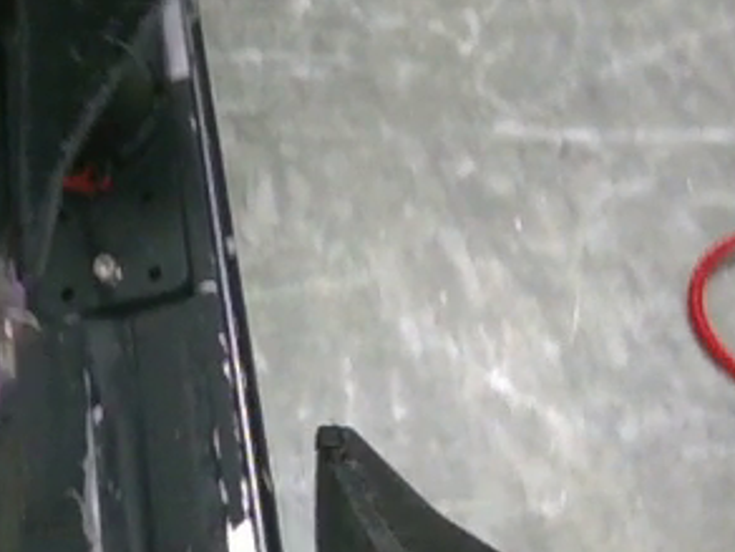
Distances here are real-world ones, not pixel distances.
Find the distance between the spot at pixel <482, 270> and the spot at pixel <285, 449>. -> I'd say 10.8cm.
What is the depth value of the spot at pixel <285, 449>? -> Estimated at 43.3cm.
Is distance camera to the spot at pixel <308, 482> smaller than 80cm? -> Yes.
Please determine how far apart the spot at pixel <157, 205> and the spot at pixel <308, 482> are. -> Around 14.4cm, point to point.
